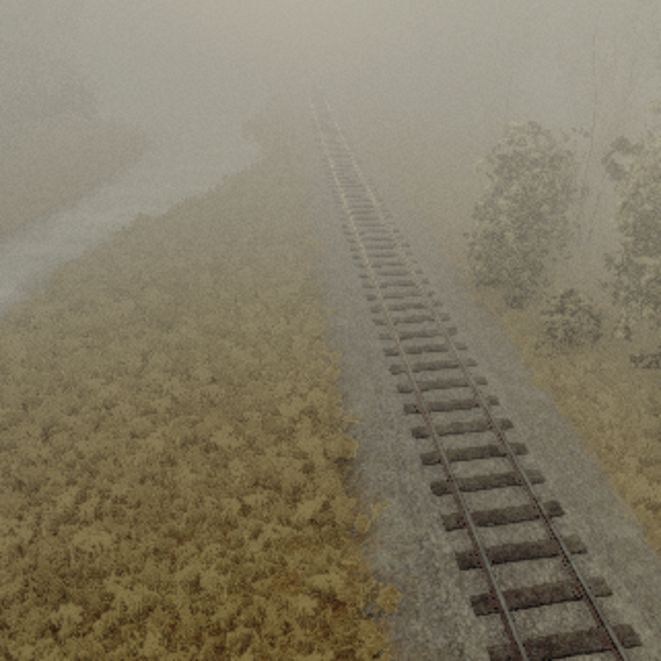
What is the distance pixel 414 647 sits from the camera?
11433mm

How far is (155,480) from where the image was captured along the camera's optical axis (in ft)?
53.1

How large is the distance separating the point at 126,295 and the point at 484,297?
43.2 ft

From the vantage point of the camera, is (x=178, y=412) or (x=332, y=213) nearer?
(x=178, y=412)

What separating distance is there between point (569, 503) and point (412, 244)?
1592 cm

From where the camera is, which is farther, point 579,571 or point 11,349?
point 11,349

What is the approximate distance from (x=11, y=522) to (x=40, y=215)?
81.2 ft

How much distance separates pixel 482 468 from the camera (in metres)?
15.0

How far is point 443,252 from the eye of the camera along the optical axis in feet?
91.2

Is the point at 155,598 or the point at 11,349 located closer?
the point at 155,598

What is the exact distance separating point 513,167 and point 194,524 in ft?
51.5

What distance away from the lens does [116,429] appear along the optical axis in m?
17.8

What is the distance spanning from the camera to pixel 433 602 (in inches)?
479

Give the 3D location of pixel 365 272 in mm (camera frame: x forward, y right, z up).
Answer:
(25082, 1400, 2297)

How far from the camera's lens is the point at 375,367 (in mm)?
19137

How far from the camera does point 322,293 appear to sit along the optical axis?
2436cm

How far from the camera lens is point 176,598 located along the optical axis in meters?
13.0

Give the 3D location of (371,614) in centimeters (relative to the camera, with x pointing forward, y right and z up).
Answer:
(1232, 79, -500)

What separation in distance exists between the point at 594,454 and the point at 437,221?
17.8 meters

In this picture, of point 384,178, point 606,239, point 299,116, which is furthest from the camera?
point 299,116

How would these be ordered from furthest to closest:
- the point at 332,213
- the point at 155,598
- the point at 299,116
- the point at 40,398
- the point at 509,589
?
the point at 299,116 → the point at 332,213 → the point at 40,398 → the point at 155,598 → the point at 509,589

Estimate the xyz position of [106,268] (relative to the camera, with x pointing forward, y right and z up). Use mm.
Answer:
(27385, -9018, 2644)
